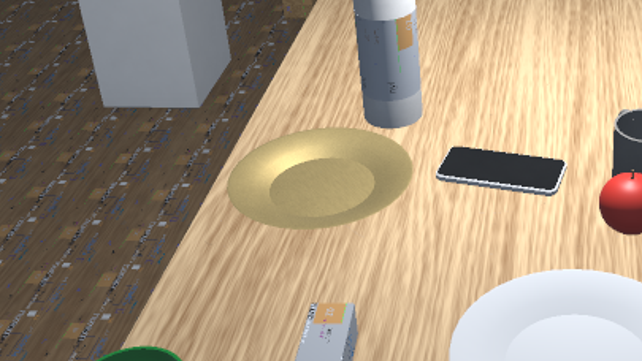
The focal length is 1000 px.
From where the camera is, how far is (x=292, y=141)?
1228 millimetres

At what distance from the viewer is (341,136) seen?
1.23 metres

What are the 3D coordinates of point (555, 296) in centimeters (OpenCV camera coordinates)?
(22.3, 11.2, 94.0)

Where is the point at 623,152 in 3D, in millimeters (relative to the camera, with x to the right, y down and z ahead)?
(324, -28, 1042)

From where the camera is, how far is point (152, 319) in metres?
1.01

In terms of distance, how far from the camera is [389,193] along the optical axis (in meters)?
1.11

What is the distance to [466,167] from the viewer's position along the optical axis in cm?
115.1

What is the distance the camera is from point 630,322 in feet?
2.97

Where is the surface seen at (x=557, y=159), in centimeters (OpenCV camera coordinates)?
(27.5, -2.4, 114.3)

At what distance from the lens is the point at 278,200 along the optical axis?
1146mm

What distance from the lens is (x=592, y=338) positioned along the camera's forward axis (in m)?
0.90

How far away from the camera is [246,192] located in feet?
3.77
